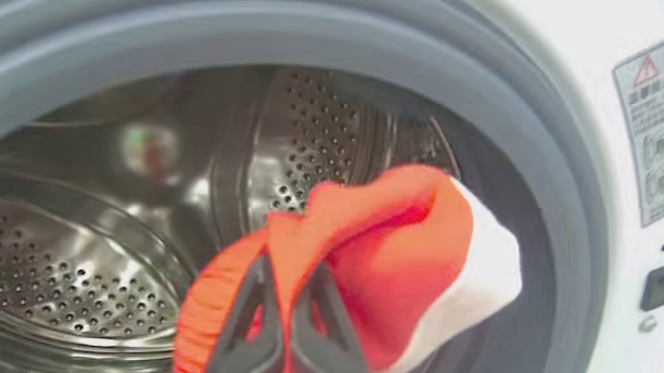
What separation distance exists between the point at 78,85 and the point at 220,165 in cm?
43.9

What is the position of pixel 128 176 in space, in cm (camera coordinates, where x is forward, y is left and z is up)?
(52.6, 20.4, 1.0)

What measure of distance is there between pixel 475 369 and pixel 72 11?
0.271m

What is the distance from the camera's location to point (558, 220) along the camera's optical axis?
211 mm

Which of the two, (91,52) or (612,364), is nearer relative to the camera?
(91,52)

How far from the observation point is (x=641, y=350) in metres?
0.271

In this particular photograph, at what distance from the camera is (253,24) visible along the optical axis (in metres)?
0.140

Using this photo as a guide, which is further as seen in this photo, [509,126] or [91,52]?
[509,126]

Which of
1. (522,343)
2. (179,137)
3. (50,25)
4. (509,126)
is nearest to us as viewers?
(50,25)

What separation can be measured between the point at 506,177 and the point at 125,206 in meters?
0.422

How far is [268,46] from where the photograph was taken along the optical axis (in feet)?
0.472

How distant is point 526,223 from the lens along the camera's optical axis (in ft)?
0.741

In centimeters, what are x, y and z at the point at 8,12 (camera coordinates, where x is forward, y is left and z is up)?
(12.0, 7.4, 4.0)

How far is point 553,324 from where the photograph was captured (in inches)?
9.50

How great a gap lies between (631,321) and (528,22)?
0.166 m

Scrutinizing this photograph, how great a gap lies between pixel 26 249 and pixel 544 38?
20.45 inches

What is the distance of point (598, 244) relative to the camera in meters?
0.225

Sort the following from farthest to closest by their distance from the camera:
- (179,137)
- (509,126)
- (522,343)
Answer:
(179,137)
(522,343)
(509,126)

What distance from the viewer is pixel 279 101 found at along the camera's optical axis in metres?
0.570

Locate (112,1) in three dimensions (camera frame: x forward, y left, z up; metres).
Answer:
(0.128, 0.052, 0.044)

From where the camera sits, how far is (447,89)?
0.556 ft

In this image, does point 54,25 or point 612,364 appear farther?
point 612,364

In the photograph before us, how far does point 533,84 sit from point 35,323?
54.7 centimetres
